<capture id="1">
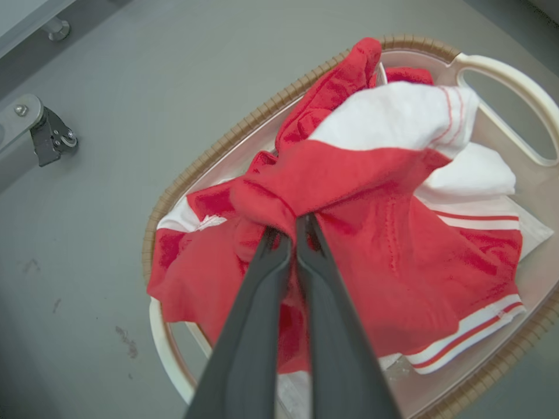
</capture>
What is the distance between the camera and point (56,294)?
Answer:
about 37.3 centimetres
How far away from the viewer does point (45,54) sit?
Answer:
about 43.7 centimetres
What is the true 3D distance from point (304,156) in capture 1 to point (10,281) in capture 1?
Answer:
about 48.9 centimetres
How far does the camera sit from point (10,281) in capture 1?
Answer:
about 38.3 centimetres
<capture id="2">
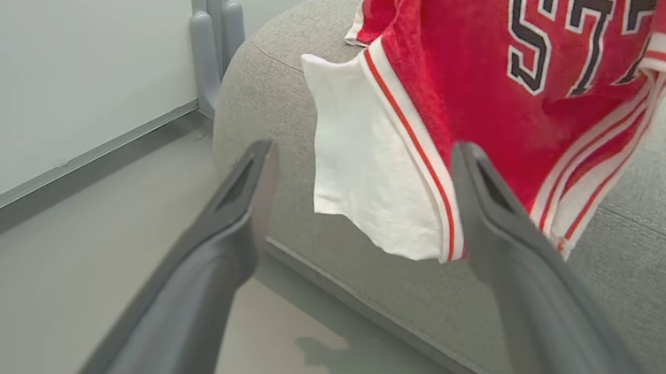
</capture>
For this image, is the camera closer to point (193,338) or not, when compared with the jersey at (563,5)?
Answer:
yes
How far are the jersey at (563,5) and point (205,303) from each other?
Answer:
about 19.6 centimetres
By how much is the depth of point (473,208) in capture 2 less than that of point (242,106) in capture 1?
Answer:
29.3 centimetres
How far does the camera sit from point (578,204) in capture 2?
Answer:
about 21.4 centimetres
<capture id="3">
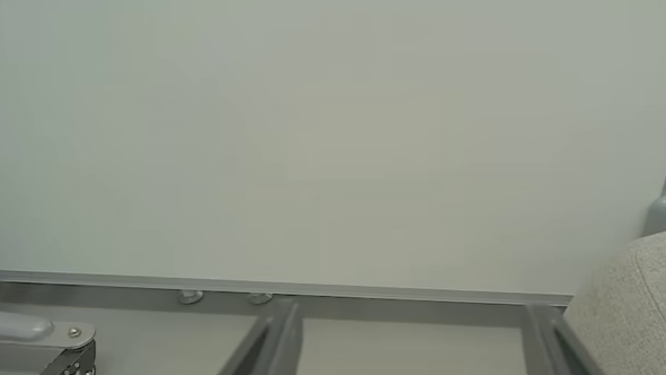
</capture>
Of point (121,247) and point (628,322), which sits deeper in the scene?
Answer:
point (121,247)
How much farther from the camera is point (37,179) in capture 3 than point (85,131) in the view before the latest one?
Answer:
15.4 centimetres
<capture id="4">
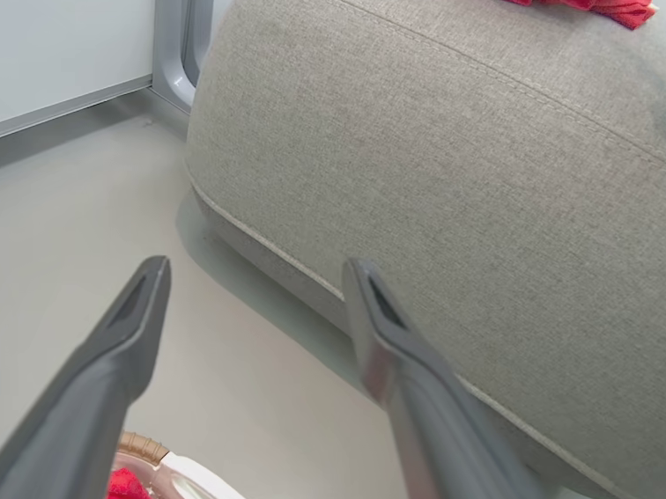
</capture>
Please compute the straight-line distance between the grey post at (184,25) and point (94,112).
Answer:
about 19.5 centimetres
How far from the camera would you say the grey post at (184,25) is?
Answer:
about 60.7 centimetres
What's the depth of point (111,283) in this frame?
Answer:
about 43.9 centimetres
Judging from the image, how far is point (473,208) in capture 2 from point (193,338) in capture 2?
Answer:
about 5.8 centimetres
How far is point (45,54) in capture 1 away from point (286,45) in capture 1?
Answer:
about 39.2 centimetres
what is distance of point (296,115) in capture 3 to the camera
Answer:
about 68.0 centimetres
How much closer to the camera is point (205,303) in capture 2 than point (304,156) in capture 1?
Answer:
2.8 centimetres
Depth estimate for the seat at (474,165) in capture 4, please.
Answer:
about 29.5 centimetres
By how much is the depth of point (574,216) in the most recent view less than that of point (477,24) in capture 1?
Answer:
7.6 centimetres
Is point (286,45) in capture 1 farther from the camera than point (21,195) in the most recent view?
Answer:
no
